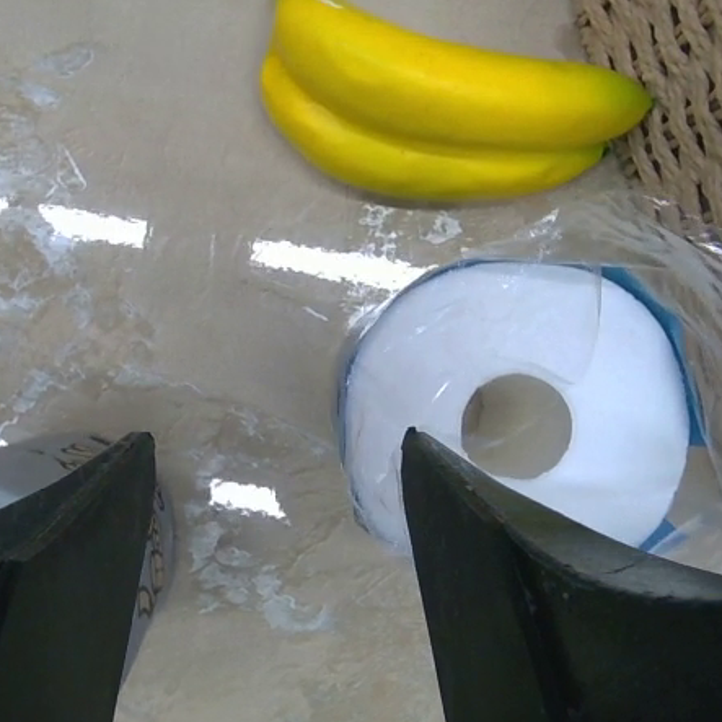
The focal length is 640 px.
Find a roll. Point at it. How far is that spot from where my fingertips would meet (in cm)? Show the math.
Where the fingertips would meet: at (275, 445), depth ~ 14.9 cm
Roll: at (538, 365), depth ~ 19.6 cm
Forward = object depth - fingertip depth = 19.6 - 14.9 = 4.7 cm
Right of the fingertips ~ 8.0 cm
Down from the fingertips ~ -1.9 cm
Distance = sqrt(forward**2 + right**2 + down**2) = sqrt(4.7**2 + 8.0**2 + (-1.9)**2) = 9.5 cm
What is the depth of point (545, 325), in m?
0.19
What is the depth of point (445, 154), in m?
0.26
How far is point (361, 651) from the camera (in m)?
0.31
